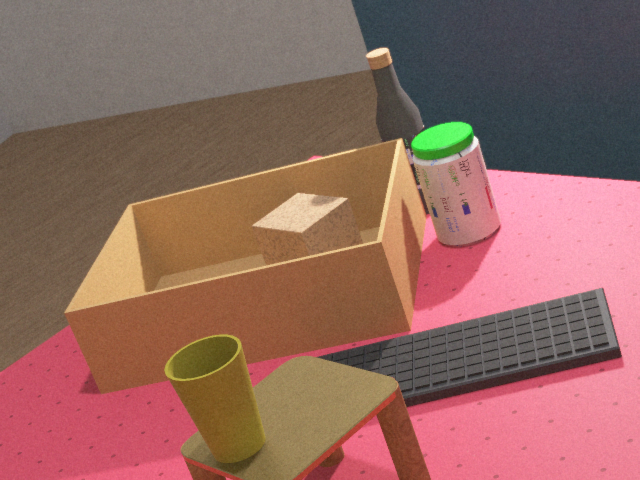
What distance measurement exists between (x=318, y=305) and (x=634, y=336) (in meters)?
0.367

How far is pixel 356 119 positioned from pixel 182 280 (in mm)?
3267

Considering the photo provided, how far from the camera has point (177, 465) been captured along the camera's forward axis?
143.0 centimetres

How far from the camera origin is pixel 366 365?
4.785ft

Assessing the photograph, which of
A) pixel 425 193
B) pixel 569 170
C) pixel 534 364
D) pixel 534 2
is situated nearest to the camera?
pixel 534 364

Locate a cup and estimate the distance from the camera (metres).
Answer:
(218,396), 1.140 metres

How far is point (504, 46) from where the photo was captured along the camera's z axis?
1.990 m

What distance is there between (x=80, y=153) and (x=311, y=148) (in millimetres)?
1329

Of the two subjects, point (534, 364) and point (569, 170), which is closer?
point (534, 364)

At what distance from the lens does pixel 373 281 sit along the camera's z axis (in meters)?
1.507

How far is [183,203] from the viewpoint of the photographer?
5.999 ft

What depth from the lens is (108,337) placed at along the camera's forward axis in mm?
1592

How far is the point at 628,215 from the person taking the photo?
1.614 m

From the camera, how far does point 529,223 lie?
5.508 feet

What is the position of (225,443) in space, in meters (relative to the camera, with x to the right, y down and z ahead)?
(-0.084, 0.180, 1.166)

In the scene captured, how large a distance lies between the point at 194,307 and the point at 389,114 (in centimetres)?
39.3

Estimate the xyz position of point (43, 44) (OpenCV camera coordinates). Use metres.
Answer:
(-1.277, -0.903, 6.077)

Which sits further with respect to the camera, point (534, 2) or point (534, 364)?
point (534, 2)

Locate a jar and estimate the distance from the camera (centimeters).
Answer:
(455, 184), 163.5 centimeters
